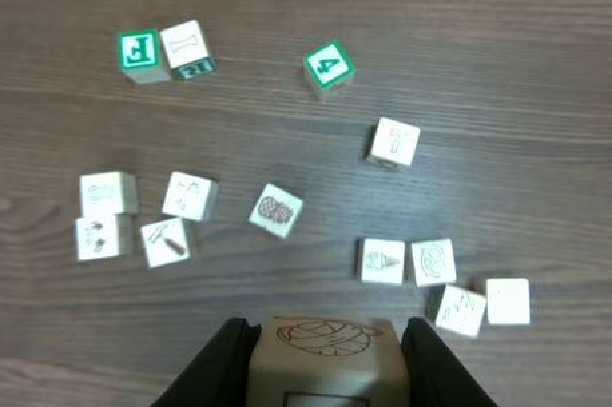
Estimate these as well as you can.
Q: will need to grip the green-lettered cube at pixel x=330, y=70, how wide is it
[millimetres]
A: 34 millimetres
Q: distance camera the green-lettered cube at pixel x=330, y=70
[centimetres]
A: 32.4 centimetres
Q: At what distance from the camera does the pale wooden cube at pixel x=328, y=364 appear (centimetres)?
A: 7.8 centimetres
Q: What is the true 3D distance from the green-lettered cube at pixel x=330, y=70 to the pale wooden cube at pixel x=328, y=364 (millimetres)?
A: 274 millimetres
